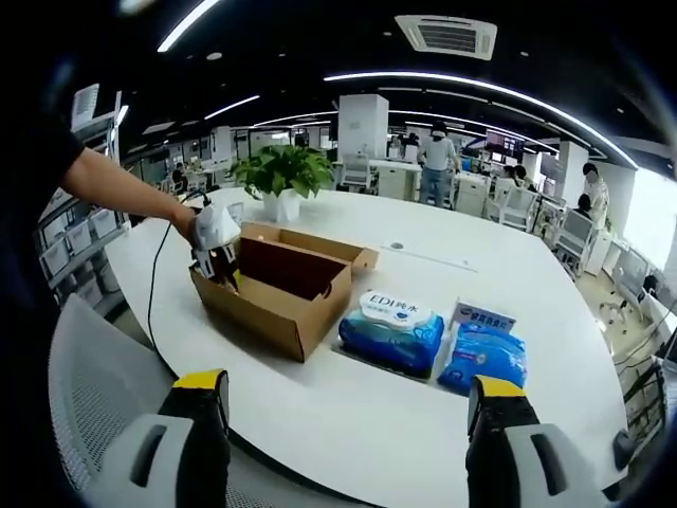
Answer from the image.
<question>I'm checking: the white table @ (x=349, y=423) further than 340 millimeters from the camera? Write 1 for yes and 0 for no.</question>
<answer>0</answer>
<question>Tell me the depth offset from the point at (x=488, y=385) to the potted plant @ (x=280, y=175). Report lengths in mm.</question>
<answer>597 millimeters</answer>
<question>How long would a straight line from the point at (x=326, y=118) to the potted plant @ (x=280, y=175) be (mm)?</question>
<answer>5612 millimeters</answer>
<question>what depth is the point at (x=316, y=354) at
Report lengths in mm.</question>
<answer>325 millimeters</answer>
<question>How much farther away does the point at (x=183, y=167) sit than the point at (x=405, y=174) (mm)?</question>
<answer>1133 millimeters</answer>
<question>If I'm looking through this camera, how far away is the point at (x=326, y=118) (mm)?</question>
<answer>4852 millimeters</answer>
